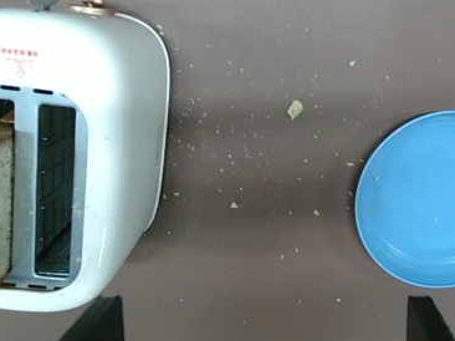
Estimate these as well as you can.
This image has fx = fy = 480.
forward reach from the fingertips to the white toaster located at (x=108, y=131) - 17.4 cm
forward reach from the fingertips to the blue plate located at (x=448, y=198) - 36.4 cm
the blue plate located at (x=448, y=198) left/right of gripper - Right
